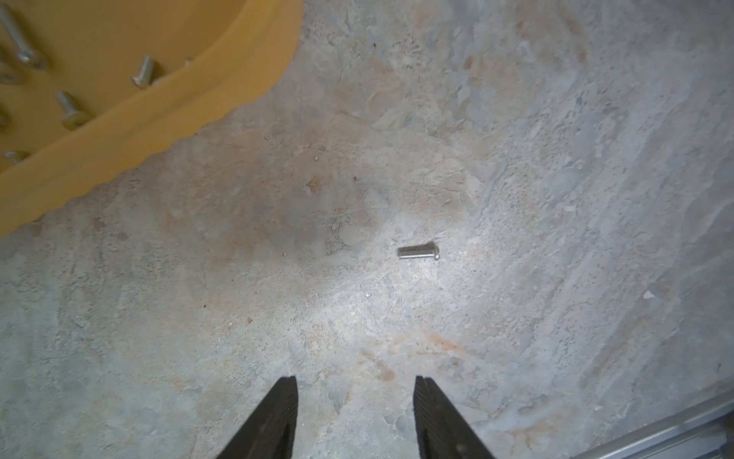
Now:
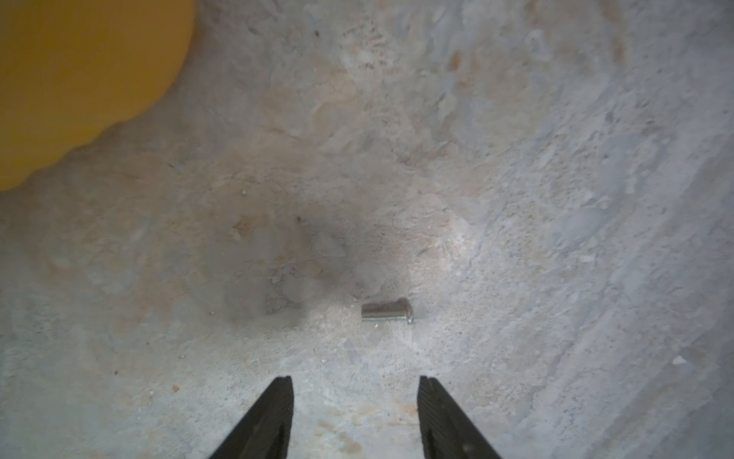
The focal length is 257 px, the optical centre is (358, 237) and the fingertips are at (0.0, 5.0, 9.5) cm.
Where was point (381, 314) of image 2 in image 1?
[413, 255]
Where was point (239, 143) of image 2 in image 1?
[316, 122]
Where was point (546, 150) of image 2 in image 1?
[535, 125]
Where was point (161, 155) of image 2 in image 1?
[260, 131]
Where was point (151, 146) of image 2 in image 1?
[253, 124]
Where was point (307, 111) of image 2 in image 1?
[365, 99]
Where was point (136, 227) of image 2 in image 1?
[235, 185]
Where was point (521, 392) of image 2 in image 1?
[524, 323]
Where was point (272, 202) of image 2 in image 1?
[336, 166]
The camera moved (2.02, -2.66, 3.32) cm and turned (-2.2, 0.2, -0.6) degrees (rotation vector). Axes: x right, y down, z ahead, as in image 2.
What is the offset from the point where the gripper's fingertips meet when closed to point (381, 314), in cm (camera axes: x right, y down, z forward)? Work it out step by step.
Match in image 1: (413, 255)
Lens distortion: small
With the camera's turn undone = (413, 255) rotated by (2.2, -0.2, 0.6) degrees = (412, 246)
Shift in y = 246 - 314 = -68 px
Pixels from centre = 246 - 237 = 9 px
Depth = (focal length * move down - pixels from centre * move ahead) / shift = (257 * (-2.66) - 9 * 3.32) / (-68) = (-683.62 - 29.88) / (-68) = -713.5 / (-68) = 10.5 cm
Right of the camera: about 0.9 cm
Down from the camera: about 2.9 cm
From the fingertips = (right, down, depth) - fingertips = (0.9, 2.9, 10.5) - (0.0, 5.0, 9.5) = (0.9, -2.1, 1.0) cm
Would closing now pinch that exact spot? no
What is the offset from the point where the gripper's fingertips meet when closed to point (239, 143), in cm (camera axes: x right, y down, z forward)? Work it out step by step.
Match in image 1: (316, 122)
Lens distortion: small
With the camera's turn undone = (316, 122) rotated by (2.2, -0.2, 0.6) degrees = (316, 109)
Shift in x = 316 - 239 = 77 px
Pixels from centre = 316 - 358 = -42 px
Depth = (focal length * move right - pixels from centre * move ahead) / shift = (257 * 2.02 - (-42) * 3.32) / 77 = (519.14 - (-139.44)) / 77 = 658.58 / 77 = 8.6 cm
Right of the camera: about -4.0 cm
Down from the camera: about -2.9 cm
From the fingertips = (right, down, depth) - fingertips = (-4.0, -2.9, 8.6) - (0.0, 5.0, 9.5) = (-4.0, -7.9, -0.9) cm
Would closing now pinch that exact spot? no
